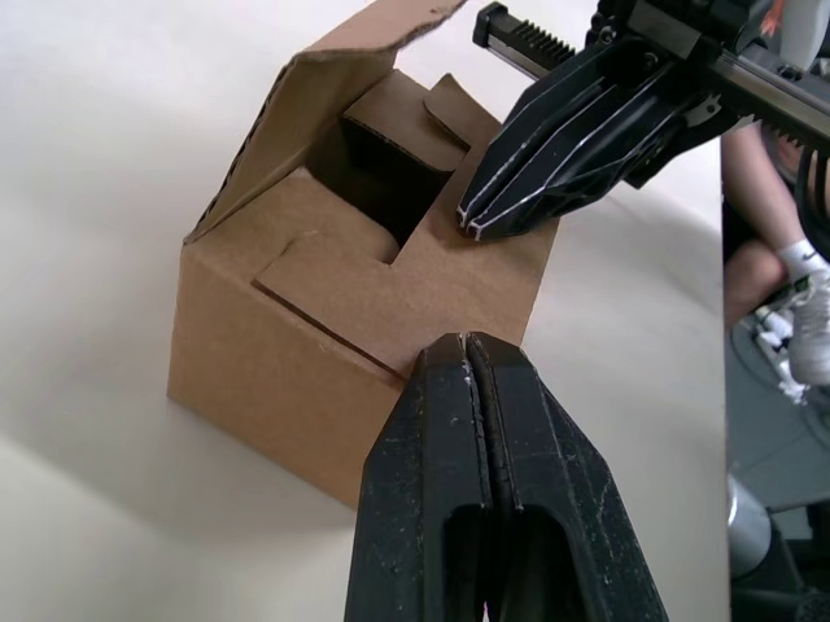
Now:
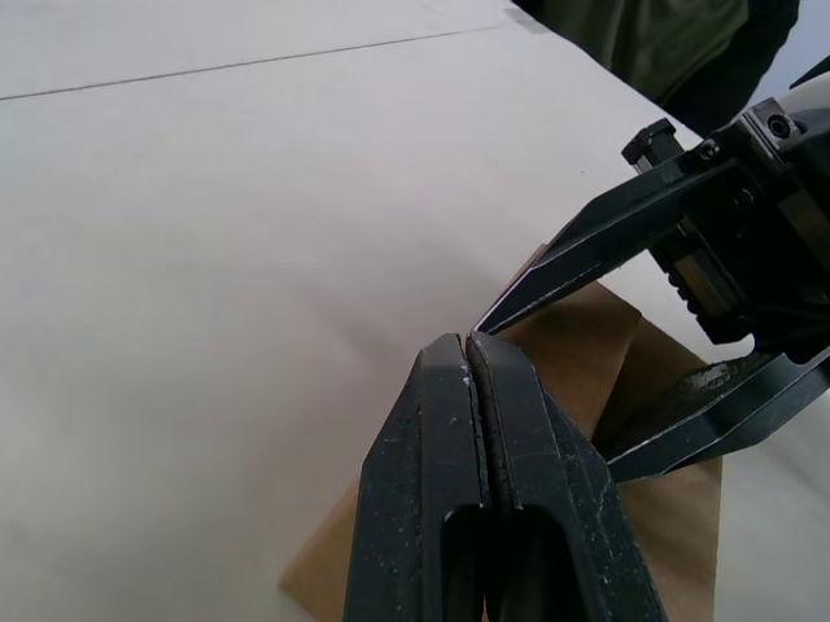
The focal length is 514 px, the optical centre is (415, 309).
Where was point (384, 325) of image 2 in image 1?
hidden
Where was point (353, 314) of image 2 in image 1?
hidden
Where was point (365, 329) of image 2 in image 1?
hidden
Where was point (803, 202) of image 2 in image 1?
moved
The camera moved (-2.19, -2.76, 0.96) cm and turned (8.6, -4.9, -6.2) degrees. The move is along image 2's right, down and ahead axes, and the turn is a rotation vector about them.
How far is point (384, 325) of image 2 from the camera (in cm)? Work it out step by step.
Match in image 1: hidden, so can't triangulate
Estimated depth ≈ 19.8 cm
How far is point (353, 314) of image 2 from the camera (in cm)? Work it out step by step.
Match in image 1: hidden, so can't triangulate
Estimated depth ≈ 19.5 cm
